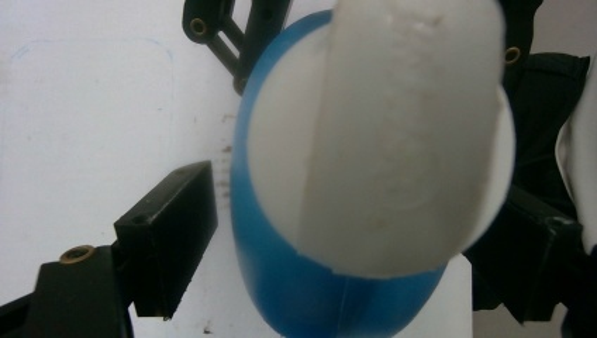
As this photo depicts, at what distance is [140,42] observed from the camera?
31.6 centimetres

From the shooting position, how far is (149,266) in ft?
0.230

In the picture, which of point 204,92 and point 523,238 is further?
point 204,92

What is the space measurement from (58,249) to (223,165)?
188mm

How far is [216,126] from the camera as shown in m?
0.308

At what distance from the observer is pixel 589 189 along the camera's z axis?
35.1cm

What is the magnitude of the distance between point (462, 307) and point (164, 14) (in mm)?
422

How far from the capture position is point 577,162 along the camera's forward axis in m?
0.364

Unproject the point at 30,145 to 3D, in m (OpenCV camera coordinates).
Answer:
(-0.276, -0.023, 0.312)

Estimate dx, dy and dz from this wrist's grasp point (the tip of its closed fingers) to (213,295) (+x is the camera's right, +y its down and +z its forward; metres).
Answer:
(-0.093, 0.117, 0.184)

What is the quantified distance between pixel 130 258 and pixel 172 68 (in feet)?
0.946

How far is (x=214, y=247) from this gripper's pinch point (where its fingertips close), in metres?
0.220

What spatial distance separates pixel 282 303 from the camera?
99mm

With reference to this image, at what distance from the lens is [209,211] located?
103 millimetres

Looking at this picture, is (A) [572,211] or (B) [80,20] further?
(A) [572,211]

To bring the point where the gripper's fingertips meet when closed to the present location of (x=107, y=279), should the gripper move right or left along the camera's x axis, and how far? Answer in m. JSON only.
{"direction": "left", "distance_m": 0.048}

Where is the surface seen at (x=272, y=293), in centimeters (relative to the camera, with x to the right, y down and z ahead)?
(-0.8, 4.1, 10.0)

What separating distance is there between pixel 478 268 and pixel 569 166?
404 millimetres

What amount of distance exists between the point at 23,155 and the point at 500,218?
0.409 meters

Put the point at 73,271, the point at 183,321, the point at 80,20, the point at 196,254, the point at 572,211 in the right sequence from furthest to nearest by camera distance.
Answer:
1. the point at 572,211
2. the point at 80,20
3. the point at 183,321
4. the point at 196,254
5. the point at 73,271

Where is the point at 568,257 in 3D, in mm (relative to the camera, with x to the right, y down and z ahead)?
(58, 19, 65)

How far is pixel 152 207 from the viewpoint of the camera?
7.3cm

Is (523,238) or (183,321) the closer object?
(523,238)

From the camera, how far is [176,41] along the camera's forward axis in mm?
315

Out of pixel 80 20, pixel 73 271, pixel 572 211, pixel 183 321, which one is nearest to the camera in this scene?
pixel 73 271

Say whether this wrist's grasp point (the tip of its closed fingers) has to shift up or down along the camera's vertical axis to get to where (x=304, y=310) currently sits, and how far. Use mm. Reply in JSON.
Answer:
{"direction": "down", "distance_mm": 39}

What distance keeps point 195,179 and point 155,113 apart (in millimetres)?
255
